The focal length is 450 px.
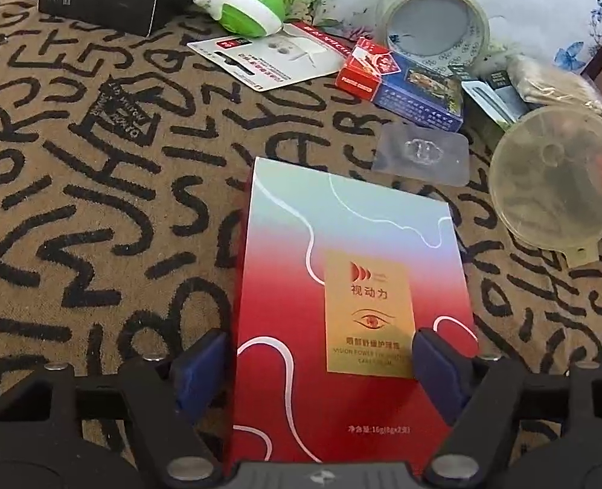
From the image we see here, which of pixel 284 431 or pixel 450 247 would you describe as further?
pixel 450 247

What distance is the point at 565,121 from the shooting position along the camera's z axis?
0.215 m

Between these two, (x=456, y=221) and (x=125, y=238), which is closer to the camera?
(x=125, y=238)

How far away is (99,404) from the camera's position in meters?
0.088

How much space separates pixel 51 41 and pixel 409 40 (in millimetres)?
284

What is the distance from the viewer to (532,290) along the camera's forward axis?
0.227m

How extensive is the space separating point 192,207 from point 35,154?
8.5cm

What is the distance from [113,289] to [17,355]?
0.155 feet

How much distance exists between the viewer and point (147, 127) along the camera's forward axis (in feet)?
0.713

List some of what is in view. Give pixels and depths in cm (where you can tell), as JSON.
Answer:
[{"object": "clear funnel", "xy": [560, 181]}, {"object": "blister pack", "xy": [421, 152], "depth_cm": 25.5}, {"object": "blue card pack", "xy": [406, 85], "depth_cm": 28.5}, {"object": "tape roll", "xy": [433, 16], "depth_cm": 31.7}]

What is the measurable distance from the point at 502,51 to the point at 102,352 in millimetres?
386

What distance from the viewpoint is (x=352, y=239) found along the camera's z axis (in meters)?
0.171

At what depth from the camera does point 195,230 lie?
192 millimetres

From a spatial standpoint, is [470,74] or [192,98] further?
[470,74]

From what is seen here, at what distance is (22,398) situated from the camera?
0.257ft

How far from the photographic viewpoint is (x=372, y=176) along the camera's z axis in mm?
243

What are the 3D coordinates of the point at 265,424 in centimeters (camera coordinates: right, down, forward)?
(-1.1, 5.3, 12.5)

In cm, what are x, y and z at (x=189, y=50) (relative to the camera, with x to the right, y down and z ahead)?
(-7.4, -12.6, 26.8)
